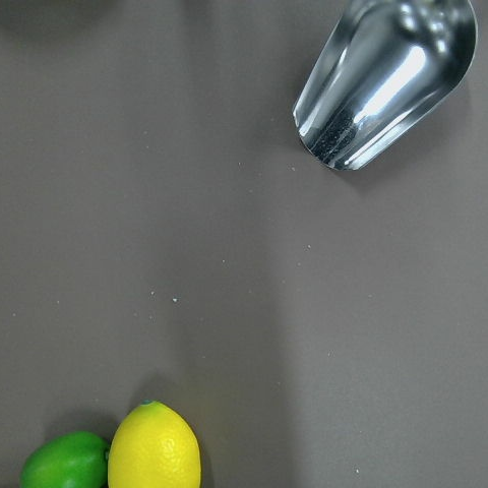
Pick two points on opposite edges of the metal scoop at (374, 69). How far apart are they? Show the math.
Physical span ≈ 9.1 cm
Endpoints: (327, 40), (435, 106)
Span in pixels = sqrt((435 - 327)^2 + (106 - 40)^2) = 127 px
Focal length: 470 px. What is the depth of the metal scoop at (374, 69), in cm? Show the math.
Depth = focal length * physical span / span in pixels = 470 * 9.1 / 127 = 33.7 cm
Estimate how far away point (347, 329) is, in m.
0.371
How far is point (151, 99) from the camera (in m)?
0.386
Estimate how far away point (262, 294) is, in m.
0.377
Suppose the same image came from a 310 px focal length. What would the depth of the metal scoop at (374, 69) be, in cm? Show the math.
Depth = focal length * physical span / span in pixels = 310 * 9.1 / 127 = 22.2 cm
